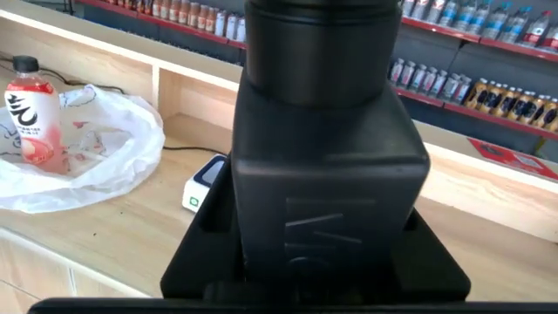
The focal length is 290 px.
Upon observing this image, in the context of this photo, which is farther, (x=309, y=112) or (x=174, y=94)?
(x=174, y=94)

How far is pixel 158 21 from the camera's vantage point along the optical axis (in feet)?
7.419

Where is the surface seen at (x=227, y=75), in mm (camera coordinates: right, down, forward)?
(-117, -185, 642)

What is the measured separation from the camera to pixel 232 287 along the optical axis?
6.4 centimetres

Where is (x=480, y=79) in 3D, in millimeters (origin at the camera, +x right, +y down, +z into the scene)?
(1335, -515, 1879)

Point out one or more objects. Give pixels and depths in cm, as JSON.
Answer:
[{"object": "bottle", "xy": [35, 118], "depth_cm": 43.2}]

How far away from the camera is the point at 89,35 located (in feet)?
2.339

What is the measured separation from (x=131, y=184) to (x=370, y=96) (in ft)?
1.662

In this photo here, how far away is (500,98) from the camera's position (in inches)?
73.12

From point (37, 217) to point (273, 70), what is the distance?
1.653 feet

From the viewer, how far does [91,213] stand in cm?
44.1

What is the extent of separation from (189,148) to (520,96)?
213.5 centimetres

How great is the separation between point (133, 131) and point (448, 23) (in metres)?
1.859

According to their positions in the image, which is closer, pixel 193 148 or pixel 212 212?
pixel 212 212

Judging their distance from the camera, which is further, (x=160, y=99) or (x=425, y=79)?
(x=425, y=79)

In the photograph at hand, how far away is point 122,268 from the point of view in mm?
382

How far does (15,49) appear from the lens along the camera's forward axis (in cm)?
90.4

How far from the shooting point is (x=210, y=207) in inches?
3.40
